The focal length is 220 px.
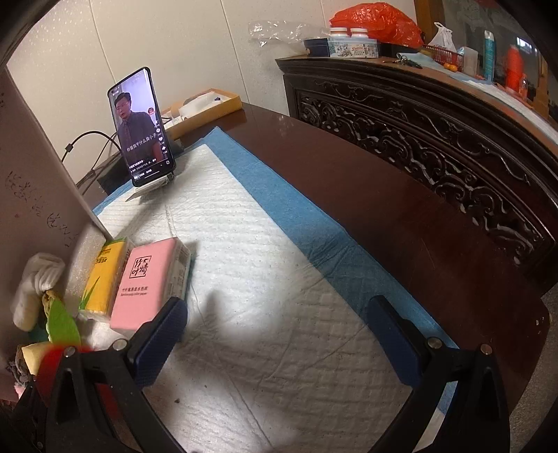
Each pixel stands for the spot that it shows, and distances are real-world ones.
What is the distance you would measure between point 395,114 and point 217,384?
519mm

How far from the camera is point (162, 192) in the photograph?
0.240m

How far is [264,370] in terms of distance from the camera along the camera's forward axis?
0.334 feet

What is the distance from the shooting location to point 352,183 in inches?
7.14

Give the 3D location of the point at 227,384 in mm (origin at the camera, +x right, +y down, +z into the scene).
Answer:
(-28, 84, 99)

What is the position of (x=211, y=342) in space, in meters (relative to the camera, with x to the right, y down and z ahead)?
(-0.041, 0.066, 0.117)

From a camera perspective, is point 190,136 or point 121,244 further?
point 190,136

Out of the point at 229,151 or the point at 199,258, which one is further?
the point at 229,151

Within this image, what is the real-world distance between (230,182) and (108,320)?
0.178 metres

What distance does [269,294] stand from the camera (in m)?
0.132

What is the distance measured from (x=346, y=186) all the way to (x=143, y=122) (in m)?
0.259

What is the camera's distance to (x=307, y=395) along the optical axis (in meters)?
0.089

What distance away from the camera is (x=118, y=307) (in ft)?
0.371

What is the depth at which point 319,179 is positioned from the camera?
19.4 centimetres

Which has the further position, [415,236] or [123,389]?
[415,236]

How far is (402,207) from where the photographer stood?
15.4 centimetres

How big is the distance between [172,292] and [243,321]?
0.167 ft

